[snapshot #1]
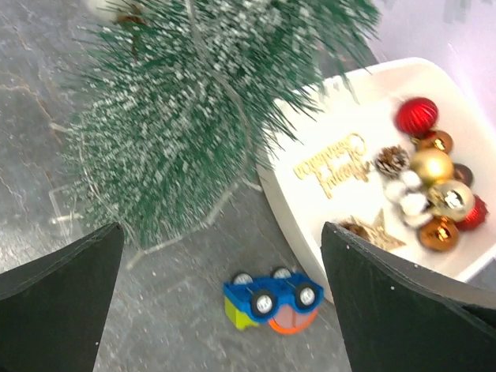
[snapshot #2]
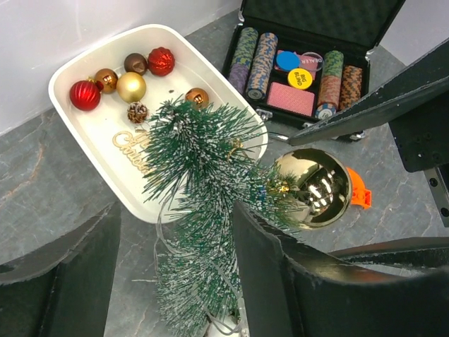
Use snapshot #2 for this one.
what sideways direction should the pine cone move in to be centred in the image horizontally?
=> right
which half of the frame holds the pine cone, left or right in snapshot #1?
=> right
